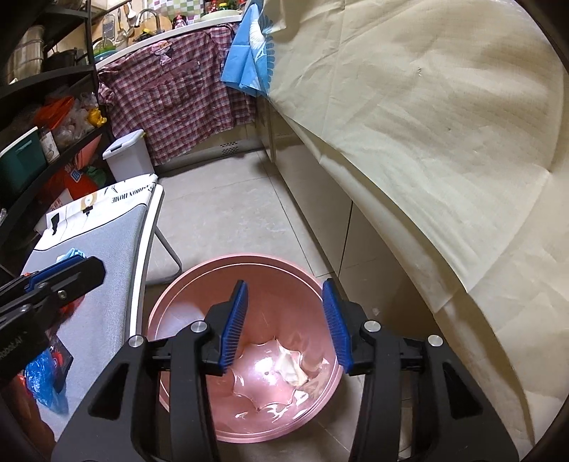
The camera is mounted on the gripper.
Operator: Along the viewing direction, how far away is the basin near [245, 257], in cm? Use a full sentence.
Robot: The camera sees the basin near [245, 257] at a depth of 30.9 centimeters.
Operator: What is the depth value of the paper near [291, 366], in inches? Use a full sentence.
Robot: The camera is separated from the paper near [291, 366] by 16.0 inches.
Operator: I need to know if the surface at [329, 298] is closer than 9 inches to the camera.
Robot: yes
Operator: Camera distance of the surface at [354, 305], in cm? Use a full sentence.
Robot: Measured from the camera, the surface at [354, 305] is 9.3 centimeters away.
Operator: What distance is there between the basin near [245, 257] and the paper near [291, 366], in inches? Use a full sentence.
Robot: A straight line from the basin near [245, 257] to the paper near [291, 366] would be 11.0 inches long.
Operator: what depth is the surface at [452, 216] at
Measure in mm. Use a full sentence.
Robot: In this image, the depth of the surface at [452, 216] is roughly 82 millimeters.
